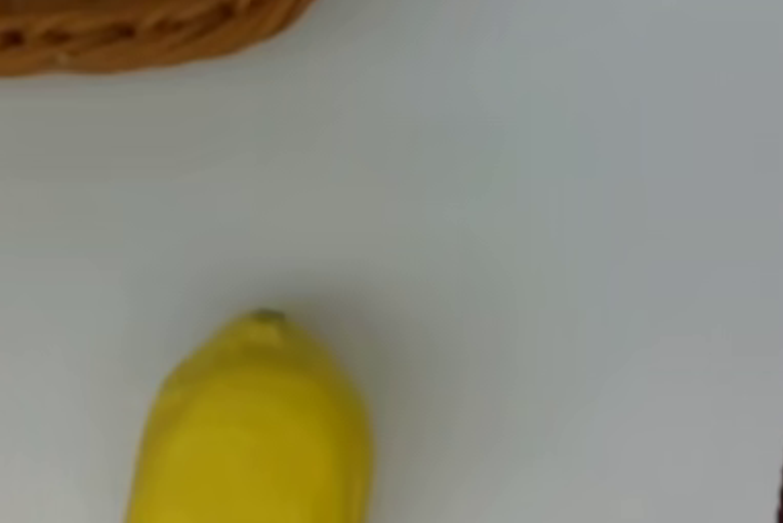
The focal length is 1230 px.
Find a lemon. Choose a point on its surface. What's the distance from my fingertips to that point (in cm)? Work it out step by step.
Where the fingertips would meet: at (300, 497), depth ≈ 12.0 cm
Lemon: at (246, 509), depth ≈ 27.9 cm
Forward = object depth − fingertip depth = 27.9 − 12.0 = 15.9 cm
Right of the fingertips ≈ -0.6 cm
Down from the fingertips ≈ 4.3 cm
Distance = √(forward² + right² + down²) = √(15.9² + (-0.6)² + 4.3²) = 16.5 cm
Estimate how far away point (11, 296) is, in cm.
34.7
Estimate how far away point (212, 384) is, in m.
0.29
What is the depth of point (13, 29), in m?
0.29
